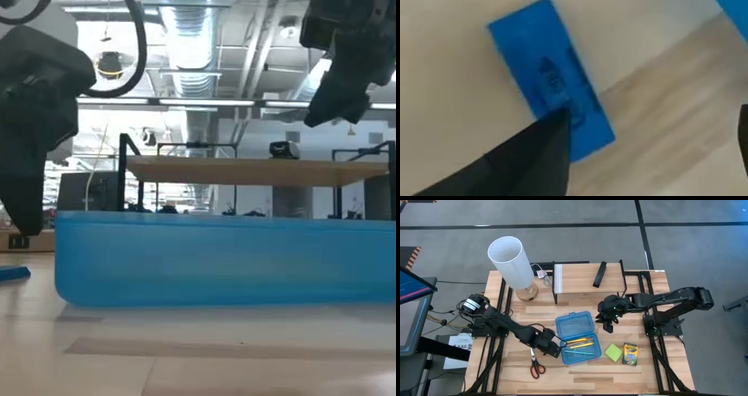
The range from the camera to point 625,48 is 13 cm.
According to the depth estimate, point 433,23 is 11 cm from the camera.
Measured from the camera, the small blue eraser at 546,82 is 12 cm away.
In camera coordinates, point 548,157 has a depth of 8 cm.
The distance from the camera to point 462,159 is 13 cm.
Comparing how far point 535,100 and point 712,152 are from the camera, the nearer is point 535,100.
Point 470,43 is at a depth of 12 cm.
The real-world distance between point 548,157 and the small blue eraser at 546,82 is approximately 4 cm.
